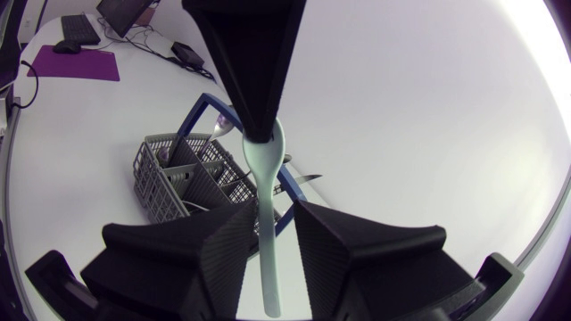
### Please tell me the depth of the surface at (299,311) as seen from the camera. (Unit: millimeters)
Its depth is about 303 millimetres.

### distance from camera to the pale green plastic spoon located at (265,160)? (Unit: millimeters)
Estimated at 110 millimetres.

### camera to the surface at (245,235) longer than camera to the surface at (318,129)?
no

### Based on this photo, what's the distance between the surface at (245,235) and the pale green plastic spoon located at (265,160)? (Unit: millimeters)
About 42 millimetres.

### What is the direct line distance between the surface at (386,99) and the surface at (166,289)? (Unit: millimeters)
Just about 776 millimetres.

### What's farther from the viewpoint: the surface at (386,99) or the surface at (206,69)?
the surface at (206,69)

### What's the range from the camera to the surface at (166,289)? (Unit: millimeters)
I'd estimate 31 millimetres.

